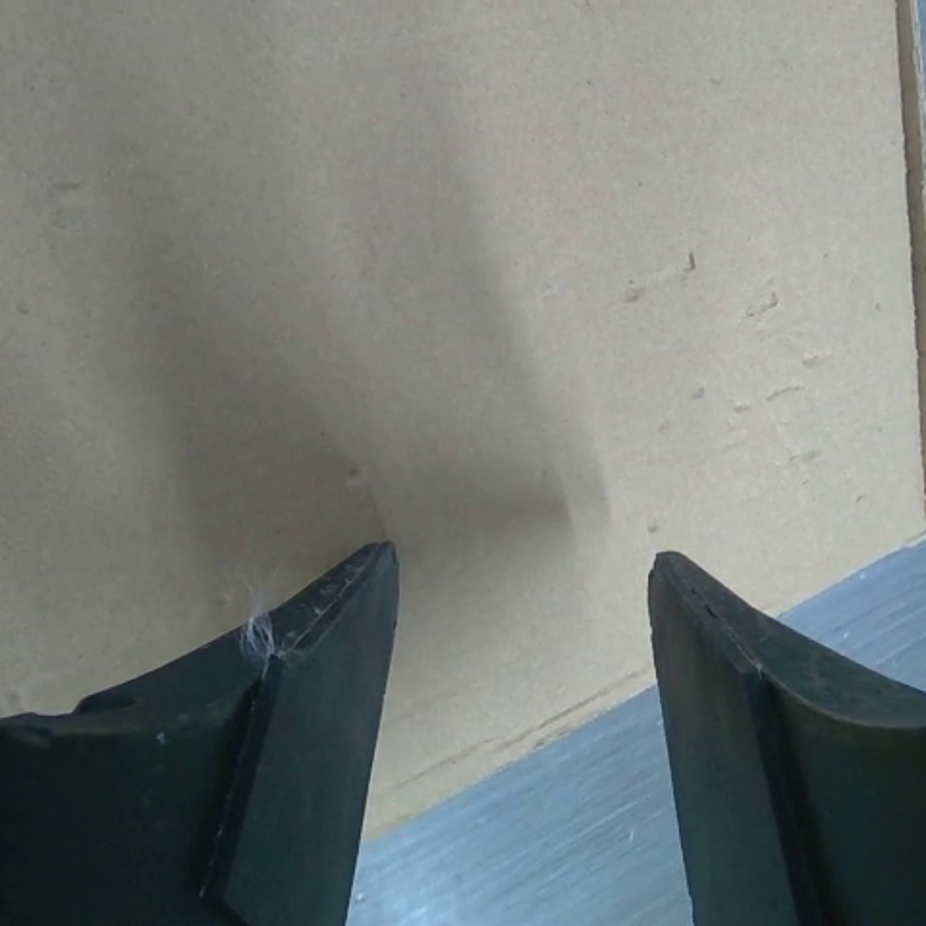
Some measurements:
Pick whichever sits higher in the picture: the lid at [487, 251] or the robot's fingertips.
The lid at [487, 251]
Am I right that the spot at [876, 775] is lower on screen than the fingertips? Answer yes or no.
Yes
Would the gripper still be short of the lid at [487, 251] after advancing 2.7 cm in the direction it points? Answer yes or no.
Yes
